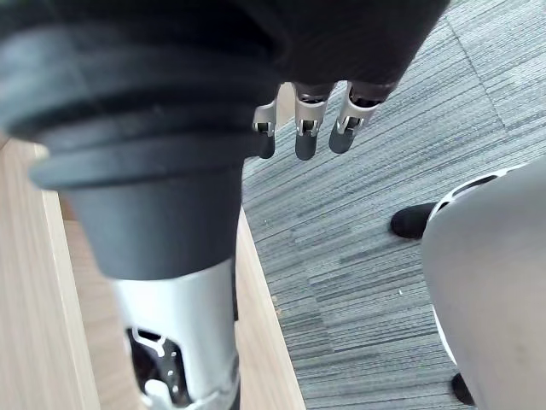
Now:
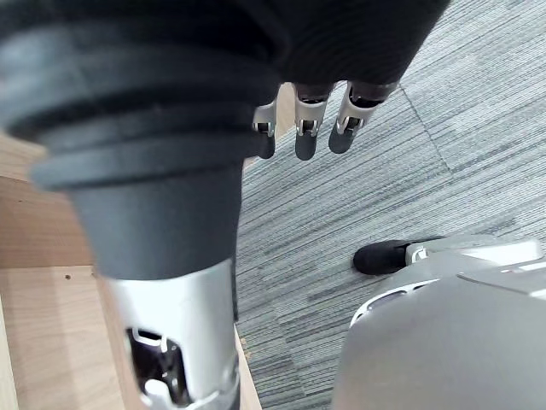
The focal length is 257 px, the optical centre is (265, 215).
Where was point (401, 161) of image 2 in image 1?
[451, 117]
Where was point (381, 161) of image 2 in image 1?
[428, 117]
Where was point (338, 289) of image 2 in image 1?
[372, 252]
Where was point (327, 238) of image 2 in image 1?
[363, 201]
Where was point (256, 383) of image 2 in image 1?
[286, 337]
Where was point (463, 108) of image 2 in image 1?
[525, 59]
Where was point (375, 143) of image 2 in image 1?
[423, 98]
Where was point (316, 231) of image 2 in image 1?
[352, 194]
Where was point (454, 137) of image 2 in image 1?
[512, 90]
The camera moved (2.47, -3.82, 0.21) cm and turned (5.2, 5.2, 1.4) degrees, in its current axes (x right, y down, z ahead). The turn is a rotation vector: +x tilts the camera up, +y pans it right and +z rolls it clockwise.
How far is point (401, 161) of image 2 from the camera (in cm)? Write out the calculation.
Match in image 1: (451, 117)
Lens distortion: small
Corrected for the turn = (451, 117) rotated by (-5.2, -5.2, -1.4) degrees = (411, 144)
Shift in y = 144 - 161 = -17 px
Pixels from centre = 144 - 215 = -71 px
Depth = (focal length * move down - pixels from centre * move ahead) / shift = (257 * (-3.82) - (-71) * 0.21) / (-17) = (-981.74 - (-14.91)) / (-17) = -966.83 / (-17) = 56.9 cm
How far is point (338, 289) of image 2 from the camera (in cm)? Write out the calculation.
Match in image 1: (372, 252)
Lens distortion: small
Corrected for the turn = (372, 252) rotated by (-5.2, -5.2, -1.4) degrees = (348, 272)
Shift in y = 272 - 289 = -17 px
Pixels from centre = 272 - 215 = 57 px
Depth = (focal length * move down - pixels from centre * move ahead) / shift = (257 * (-3.82) - 57 * 0.21) / (-17) = (-981.74 - 11.97) / (-17) = -993.71 / (-17) = 58.5 cm
